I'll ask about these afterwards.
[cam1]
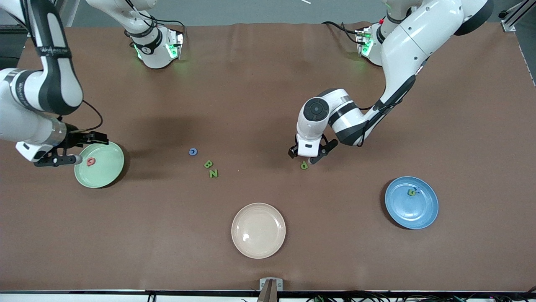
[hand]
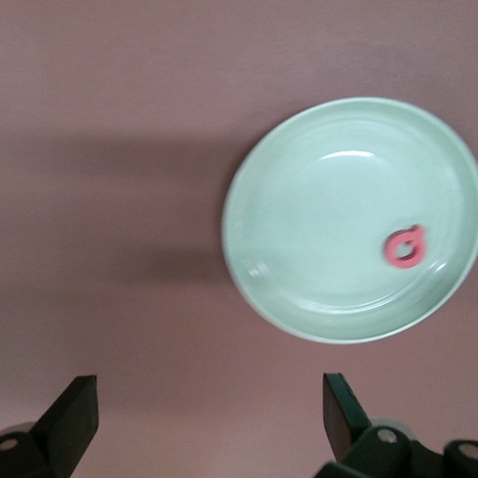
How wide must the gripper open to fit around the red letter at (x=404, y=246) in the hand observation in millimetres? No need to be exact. 33 mm wide.
